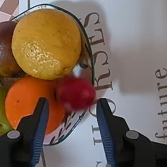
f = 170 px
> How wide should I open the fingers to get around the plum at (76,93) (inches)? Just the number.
1.3
